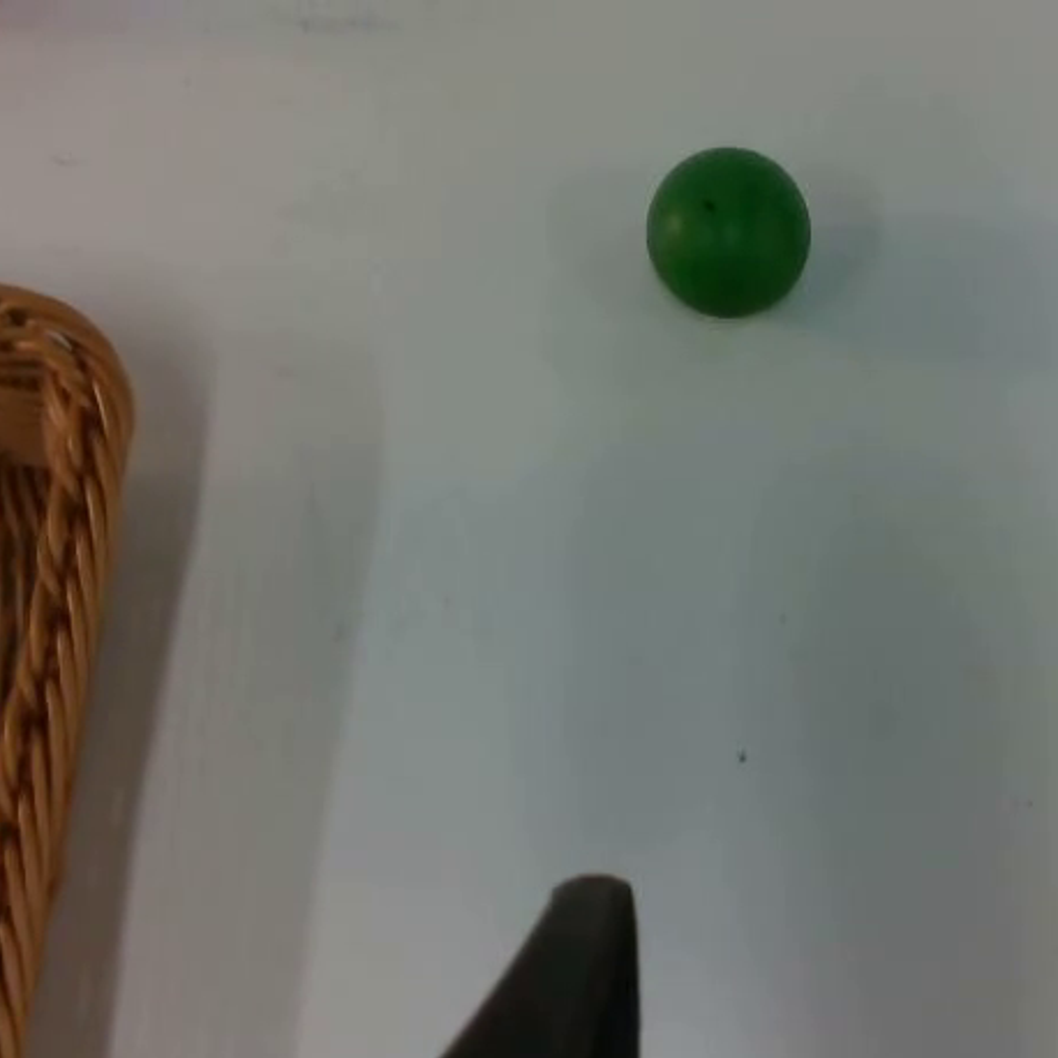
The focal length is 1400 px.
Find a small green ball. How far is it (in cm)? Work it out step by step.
Location: (728, 229)
Endpoints: (727, 148), (727, 317)
Size in the image = 317 − 148 = 169 px
True size ≈ 4.3 cm
Distance from the camera = focal length × true size ÷ size in the image = 1400 × 4.3 ÷ 169 = 35.6 cm
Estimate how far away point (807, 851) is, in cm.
35.6
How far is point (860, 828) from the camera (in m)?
0.357
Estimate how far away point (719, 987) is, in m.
0.348
